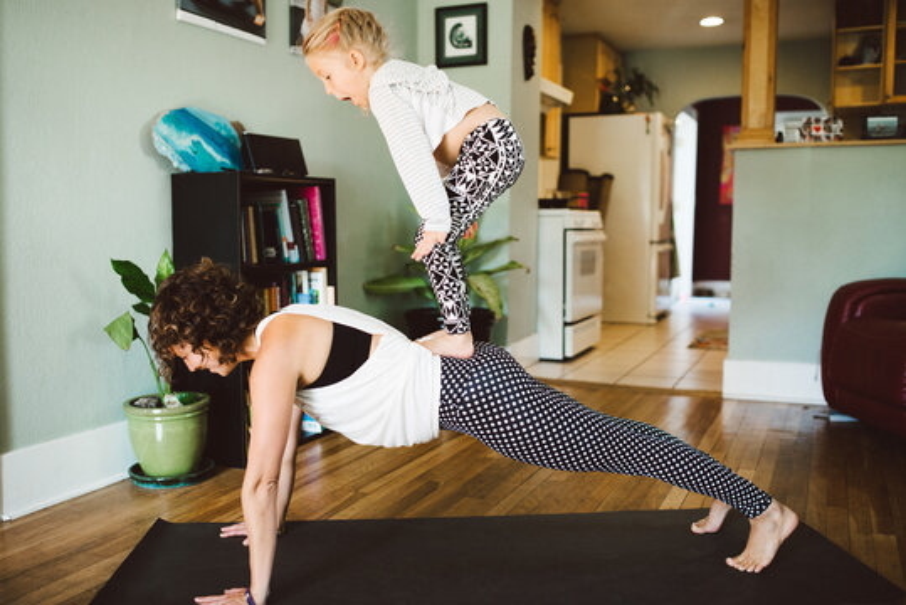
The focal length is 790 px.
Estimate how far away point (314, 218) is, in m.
3.31
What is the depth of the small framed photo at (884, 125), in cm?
393.0
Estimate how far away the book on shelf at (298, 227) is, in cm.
322.7
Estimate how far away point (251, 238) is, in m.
2.98
